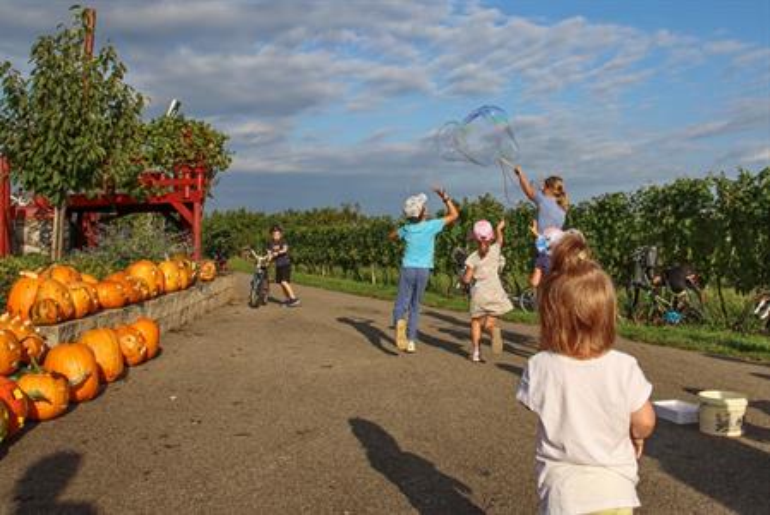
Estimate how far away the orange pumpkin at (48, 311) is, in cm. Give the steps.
Endpoints: (30, 312), (62, 312)
Physical size: about 33.2 cm
Apparent size = 62 - 30 = 32 px
Focal length: about 830 px
Depth = focal length * physical size / apparent size = 830 * 33.2 / 32 = 861.1 cm
